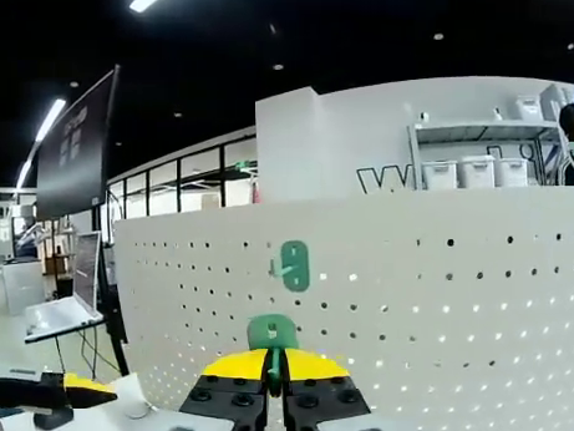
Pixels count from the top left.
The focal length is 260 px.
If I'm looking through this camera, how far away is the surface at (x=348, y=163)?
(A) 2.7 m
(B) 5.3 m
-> (A)
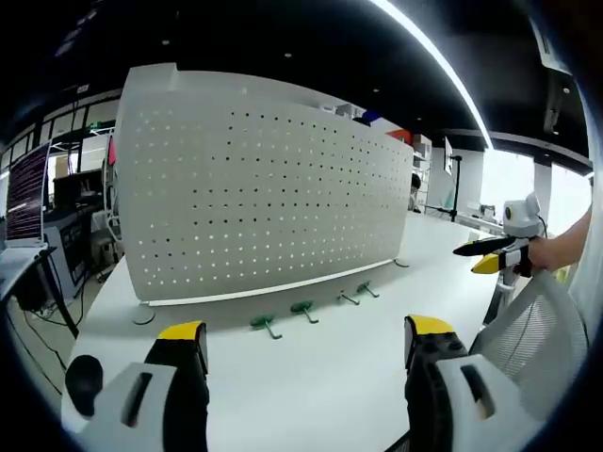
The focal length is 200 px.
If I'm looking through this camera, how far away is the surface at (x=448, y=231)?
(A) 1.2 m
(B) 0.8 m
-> (A)
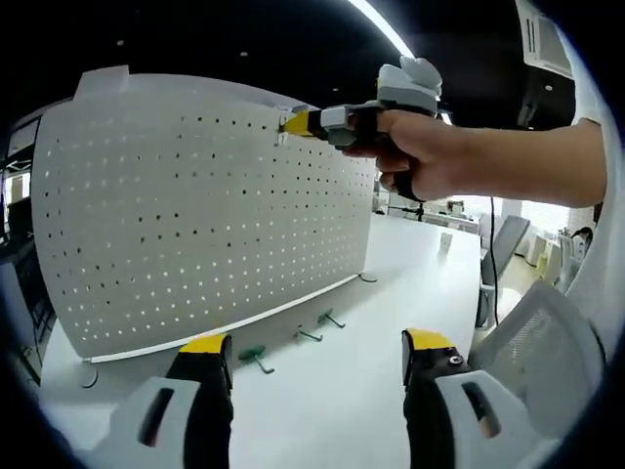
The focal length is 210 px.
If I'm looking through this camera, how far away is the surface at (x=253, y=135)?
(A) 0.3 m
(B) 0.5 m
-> (A)
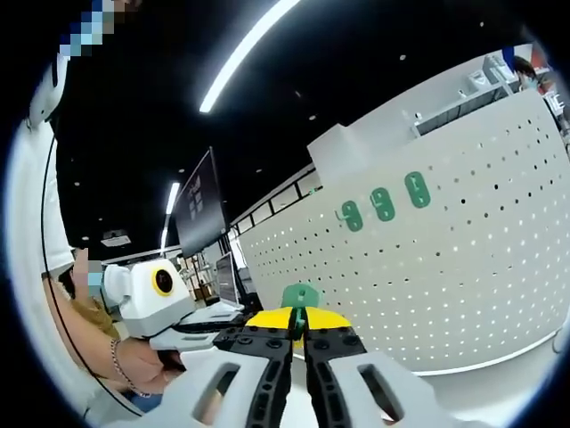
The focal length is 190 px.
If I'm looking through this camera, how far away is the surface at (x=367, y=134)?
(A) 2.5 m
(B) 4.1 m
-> (A)
